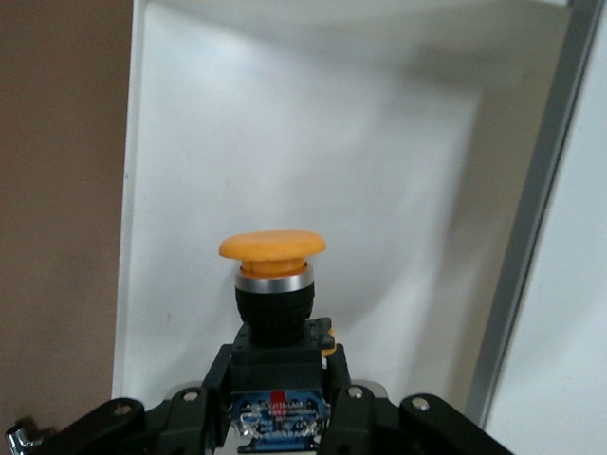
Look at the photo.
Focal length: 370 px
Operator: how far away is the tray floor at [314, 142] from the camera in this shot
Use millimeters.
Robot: 171 mm
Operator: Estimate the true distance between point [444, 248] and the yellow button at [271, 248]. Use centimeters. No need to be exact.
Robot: 10 cm
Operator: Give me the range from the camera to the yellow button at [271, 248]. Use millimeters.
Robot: 130 mm
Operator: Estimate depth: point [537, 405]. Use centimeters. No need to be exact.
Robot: 13 cm
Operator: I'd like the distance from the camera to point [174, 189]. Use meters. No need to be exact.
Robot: 0.17 m
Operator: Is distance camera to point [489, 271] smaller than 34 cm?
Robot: Yes
